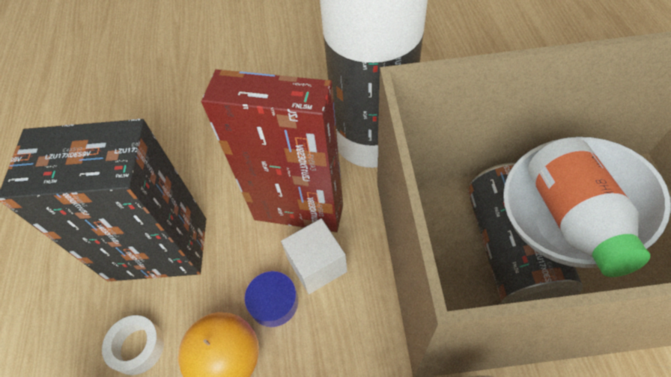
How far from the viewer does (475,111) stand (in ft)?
1.346

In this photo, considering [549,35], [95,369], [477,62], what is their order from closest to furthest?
[477,62]
[95,369]
[549,35]

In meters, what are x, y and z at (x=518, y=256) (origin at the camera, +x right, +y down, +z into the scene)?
(0.151, 0.057, 0.387)

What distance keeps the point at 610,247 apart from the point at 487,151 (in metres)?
0.184

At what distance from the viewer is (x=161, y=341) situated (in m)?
0.425

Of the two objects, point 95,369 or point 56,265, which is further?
point 56,265

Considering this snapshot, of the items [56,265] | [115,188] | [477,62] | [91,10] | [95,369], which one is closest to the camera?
[115,188]

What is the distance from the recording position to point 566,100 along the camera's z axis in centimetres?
41.2

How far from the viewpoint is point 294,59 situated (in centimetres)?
61.6

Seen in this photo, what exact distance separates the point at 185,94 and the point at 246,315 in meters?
0.304

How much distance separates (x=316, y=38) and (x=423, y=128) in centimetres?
27.9

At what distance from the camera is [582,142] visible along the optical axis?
0.353 meters

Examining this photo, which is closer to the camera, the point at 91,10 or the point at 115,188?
the point at 115,188

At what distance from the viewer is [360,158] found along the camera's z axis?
50.8 centimetres

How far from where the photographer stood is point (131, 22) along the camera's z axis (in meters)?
0.676

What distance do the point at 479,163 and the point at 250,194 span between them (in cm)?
23.5

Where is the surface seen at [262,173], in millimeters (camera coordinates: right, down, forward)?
(-63, -13, 406)

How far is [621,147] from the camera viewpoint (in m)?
0.365

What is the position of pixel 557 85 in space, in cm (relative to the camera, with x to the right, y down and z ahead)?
(18.7, -8.7, 39.4)

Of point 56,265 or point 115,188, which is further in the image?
point 56,265

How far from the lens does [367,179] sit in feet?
1.675

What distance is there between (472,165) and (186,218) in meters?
0.290

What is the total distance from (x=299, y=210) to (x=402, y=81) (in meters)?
0.160
